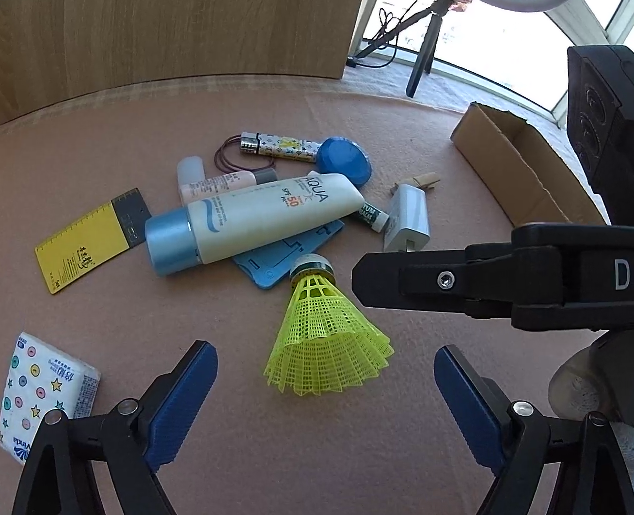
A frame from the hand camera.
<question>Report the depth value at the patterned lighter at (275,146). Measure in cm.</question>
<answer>23.9</answer>
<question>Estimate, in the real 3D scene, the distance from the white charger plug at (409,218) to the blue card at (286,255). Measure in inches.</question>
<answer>3.4</answer>
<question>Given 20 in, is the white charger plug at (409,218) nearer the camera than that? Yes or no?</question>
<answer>yes</answer>
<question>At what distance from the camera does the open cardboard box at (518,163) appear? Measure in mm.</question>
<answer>257</answer>
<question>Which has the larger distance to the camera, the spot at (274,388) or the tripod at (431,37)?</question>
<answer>tripod at (431,37)</answer>
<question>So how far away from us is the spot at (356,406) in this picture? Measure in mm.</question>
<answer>156</answer>
